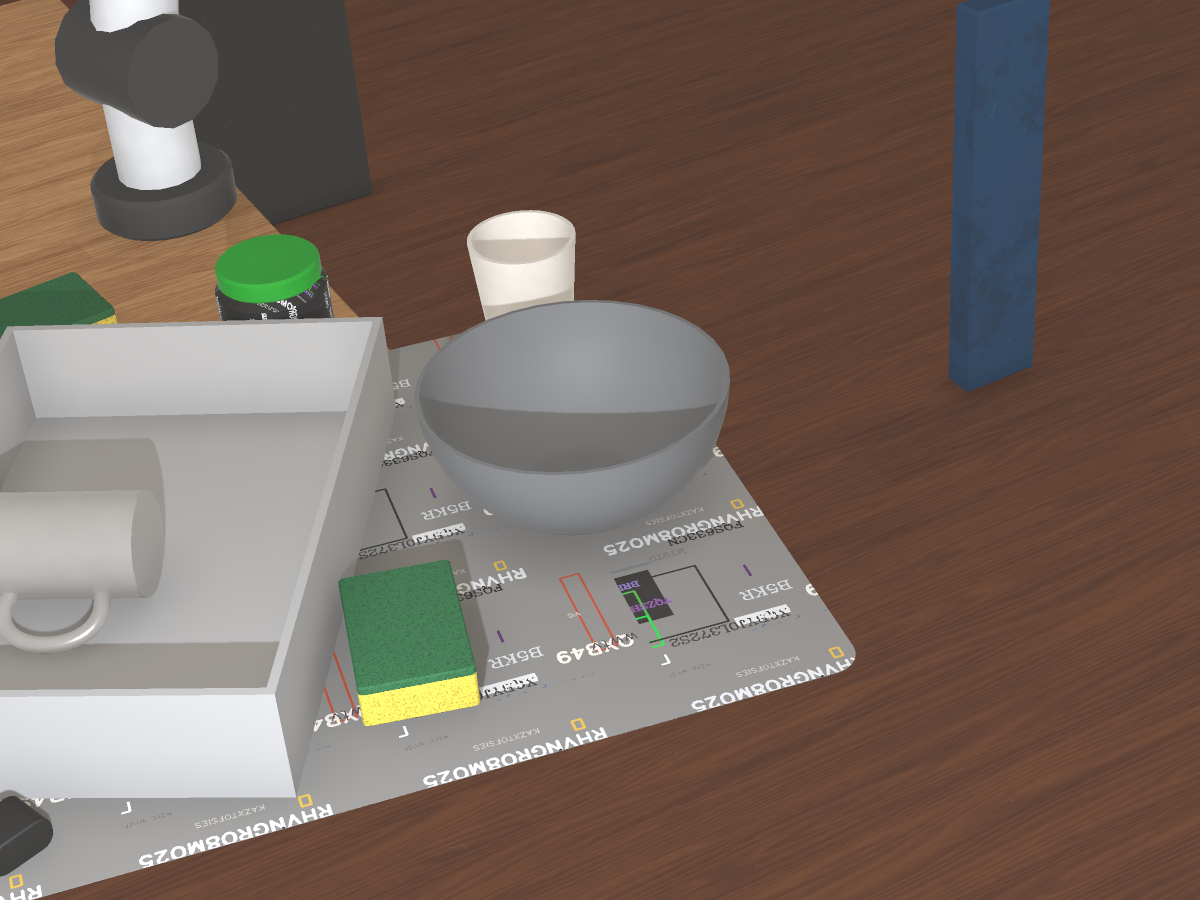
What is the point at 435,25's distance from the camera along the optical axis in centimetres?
408.5

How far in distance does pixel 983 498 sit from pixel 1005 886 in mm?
664

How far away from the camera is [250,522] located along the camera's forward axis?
1.412m

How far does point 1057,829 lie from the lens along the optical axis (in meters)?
2.290

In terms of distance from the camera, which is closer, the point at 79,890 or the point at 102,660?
the point at 102,660

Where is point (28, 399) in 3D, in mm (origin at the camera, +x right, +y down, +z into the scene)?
(-396, -35, 1518)

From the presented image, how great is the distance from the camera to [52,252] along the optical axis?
173.4cm

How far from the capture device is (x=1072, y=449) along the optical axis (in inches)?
111.80

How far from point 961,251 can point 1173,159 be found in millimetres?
769

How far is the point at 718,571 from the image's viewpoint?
52.76 inches

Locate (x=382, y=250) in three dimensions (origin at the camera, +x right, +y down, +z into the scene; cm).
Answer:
(-33.8, -31.0, 340.2)

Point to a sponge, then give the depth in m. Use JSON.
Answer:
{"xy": [408, 643], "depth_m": 1.258}

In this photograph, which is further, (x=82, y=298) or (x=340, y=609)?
(x=82, y=298)

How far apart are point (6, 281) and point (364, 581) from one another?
1.799 feet

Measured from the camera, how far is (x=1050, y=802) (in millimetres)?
2323

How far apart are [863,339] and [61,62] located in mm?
1607

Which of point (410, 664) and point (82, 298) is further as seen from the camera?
point (82, 298)

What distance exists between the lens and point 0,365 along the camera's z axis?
4.813 feet
